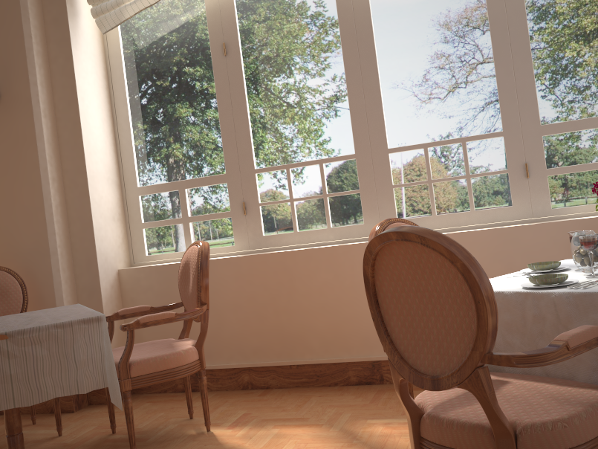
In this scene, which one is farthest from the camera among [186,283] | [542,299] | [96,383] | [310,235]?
[310,235]

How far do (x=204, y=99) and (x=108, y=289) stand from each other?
132 centimetres

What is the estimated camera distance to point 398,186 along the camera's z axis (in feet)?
12.4

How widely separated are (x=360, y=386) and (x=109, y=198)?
195cm

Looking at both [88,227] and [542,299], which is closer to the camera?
[542,299]

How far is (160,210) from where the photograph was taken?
4277 millimetres

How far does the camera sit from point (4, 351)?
2.63 metres

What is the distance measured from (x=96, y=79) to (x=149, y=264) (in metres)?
1.24

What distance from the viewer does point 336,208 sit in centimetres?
391

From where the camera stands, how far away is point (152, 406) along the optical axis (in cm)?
387

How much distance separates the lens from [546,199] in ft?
11.6

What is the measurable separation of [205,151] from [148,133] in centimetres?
42

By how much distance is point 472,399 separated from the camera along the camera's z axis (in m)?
1.81

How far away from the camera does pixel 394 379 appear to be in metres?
1.75

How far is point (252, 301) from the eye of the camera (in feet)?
12.9

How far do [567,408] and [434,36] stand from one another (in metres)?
2.54

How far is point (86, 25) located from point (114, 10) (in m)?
0.24

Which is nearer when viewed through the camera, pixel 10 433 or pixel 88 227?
pixel 10 433

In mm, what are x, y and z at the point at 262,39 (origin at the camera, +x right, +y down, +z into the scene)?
(-222, -1133, 4001)

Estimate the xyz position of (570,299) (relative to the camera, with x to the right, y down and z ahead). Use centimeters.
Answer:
(77, 21, 187)

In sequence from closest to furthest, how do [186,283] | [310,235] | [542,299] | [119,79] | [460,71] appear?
[542,299], [186,283], [460,71], [310,235], [119,79]

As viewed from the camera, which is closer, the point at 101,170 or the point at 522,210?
the point at 522,210

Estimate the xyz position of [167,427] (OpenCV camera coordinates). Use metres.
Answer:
(-0.68, 1.04, 3.42)
